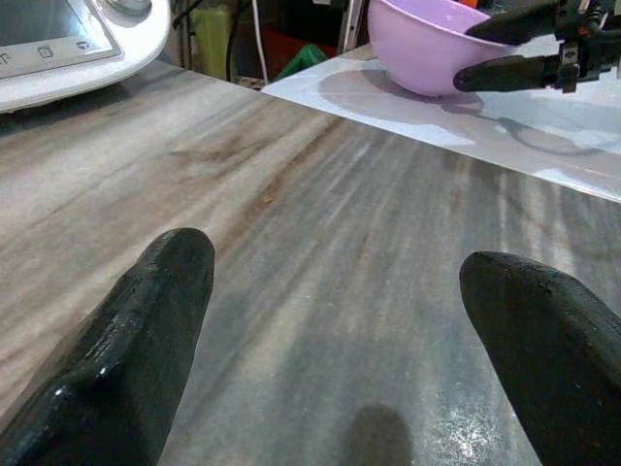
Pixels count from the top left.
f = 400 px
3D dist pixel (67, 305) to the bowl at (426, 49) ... 0.297 m
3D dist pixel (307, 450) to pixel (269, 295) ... 0.062 m
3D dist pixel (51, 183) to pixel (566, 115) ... 0.421 m
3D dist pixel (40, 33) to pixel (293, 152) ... 0.183 m
